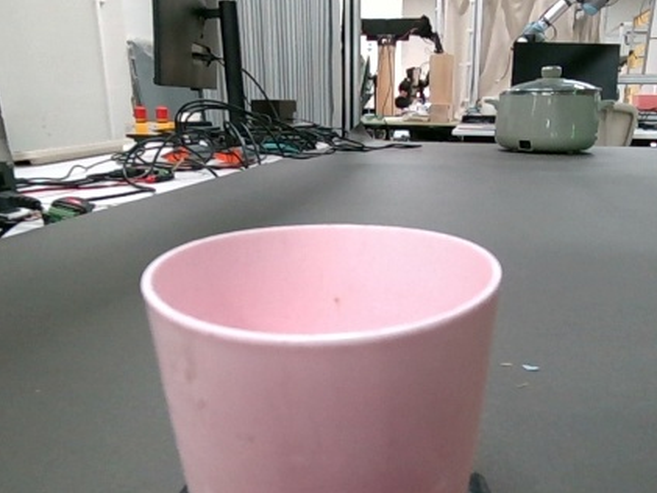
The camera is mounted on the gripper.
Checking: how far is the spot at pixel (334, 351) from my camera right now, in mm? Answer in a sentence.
The estimated depth of the spot at pixel (334, 351) from the camera is 92 mm.

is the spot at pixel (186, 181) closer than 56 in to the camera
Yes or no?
yes

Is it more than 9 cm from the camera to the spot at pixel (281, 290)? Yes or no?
yes

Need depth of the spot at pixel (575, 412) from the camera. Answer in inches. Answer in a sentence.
The distance between the lens and the spot at pixel (575, 412) is 8.8 in.

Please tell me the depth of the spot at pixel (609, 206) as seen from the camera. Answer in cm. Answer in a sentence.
The camera is separated from the spot at pixel (609, 206) by 68.5 cm.

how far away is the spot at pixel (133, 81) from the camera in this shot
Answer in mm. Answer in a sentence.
The spot at pixel (133, 81) has a depth from the camera of 2592 mm.

